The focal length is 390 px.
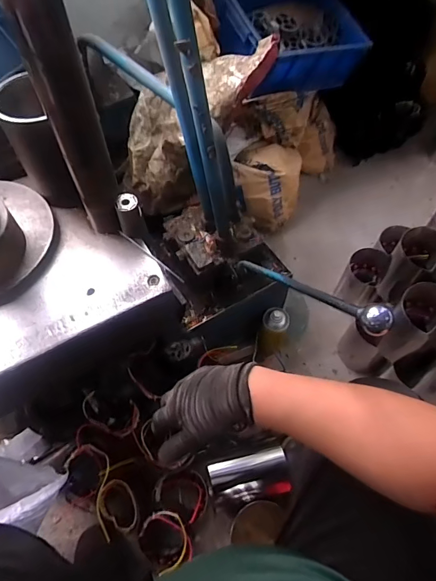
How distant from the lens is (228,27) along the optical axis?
3.372ft

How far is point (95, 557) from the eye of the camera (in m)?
0.829

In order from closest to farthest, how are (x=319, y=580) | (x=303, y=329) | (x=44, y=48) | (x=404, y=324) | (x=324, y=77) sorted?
(x=319, y=580), (x=44, y=48), (x=404, y=324), (x=303, y=329), (x=324, y=77)

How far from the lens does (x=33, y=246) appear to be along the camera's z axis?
2.172ft

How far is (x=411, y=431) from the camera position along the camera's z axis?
392 millimetres

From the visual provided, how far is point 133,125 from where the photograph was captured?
0.842m

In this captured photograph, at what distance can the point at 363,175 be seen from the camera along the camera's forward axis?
1543 mm

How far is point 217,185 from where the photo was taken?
67.0 centimetres

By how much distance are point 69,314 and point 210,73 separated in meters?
0.568

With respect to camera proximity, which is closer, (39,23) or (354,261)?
(39,23)

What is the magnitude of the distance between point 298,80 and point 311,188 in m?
0.442

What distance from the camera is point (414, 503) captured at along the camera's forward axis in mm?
395

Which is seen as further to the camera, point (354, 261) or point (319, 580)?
point (354, 261)

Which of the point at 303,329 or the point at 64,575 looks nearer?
the point at 64,575

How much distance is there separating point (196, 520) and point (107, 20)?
1227 millimetres

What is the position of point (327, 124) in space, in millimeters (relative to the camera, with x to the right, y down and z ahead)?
(374, -570, 1342)

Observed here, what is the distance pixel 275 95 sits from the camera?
1105mm

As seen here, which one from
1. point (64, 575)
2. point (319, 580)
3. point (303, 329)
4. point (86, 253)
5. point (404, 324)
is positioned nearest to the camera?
point (319, 580)

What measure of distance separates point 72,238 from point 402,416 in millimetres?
578

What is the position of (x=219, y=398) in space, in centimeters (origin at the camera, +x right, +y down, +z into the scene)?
(0.2, 12.5, 45.0)

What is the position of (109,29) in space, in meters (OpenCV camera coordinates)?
(-0.286, -0.686, 1.028)

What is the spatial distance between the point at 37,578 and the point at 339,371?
773mm

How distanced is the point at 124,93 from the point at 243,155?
0.390 m
